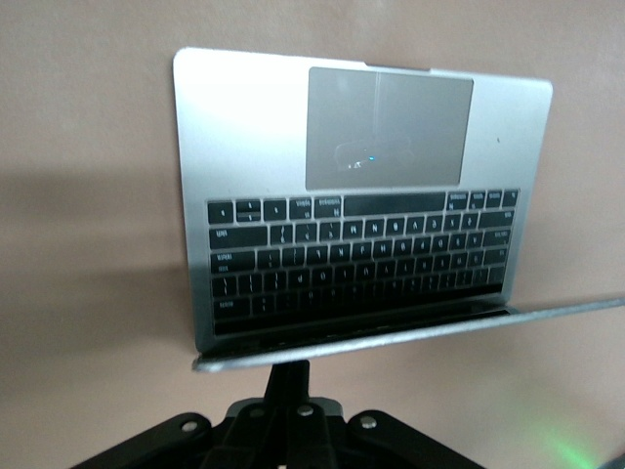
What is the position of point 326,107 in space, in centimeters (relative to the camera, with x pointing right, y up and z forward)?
(0.8, 9.0, 25.9)

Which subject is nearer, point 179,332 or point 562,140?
point 179,332

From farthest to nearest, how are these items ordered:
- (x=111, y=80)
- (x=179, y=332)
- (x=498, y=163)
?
(x=498, y=163) → (x=179, y=332) → (x=111, y=80)

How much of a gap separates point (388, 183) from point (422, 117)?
0.06 meters

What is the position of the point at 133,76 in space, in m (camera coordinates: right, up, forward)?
(-0.105, 0.094, 0.217)

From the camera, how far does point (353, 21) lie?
251 millimetres

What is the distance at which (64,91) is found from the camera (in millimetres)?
208

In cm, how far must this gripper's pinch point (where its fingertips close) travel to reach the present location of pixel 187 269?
13.4

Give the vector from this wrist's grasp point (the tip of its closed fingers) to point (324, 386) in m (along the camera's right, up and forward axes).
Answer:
(0.019, -0.070, 0.175)

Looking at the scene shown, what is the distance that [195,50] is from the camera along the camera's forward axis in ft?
0.73

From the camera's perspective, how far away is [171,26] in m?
0.22

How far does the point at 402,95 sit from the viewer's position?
276 mm

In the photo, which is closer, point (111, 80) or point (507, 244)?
point (111, 80)

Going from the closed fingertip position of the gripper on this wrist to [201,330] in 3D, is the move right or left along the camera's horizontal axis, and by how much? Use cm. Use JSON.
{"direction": "left", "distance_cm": 7.3}

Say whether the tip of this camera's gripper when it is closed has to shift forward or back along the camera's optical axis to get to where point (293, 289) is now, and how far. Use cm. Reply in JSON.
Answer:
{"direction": "forward", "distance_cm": 12.8}

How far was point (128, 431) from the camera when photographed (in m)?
0.29

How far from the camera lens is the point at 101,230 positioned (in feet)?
0.78

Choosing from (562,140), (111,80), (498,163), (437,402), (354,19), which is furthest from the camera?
(437,402)

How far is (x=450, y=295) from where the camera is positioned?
0.35 meters

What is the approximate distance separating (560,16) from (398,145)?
172 mm

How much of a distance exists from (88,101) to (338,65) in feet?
0.51

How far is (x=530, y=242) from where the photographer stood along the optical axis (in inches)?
14.64

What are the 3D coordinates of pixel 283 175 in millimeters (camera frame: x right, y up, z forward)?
(-22, 44, 263)

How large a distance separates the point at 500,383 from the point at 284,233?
32.8 centimetres

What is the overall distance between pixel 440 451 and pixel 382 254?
21.9 centimetres

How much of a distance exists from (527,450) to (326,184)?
0.48 meters

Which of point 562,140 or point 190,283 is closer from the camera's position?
point 190,283
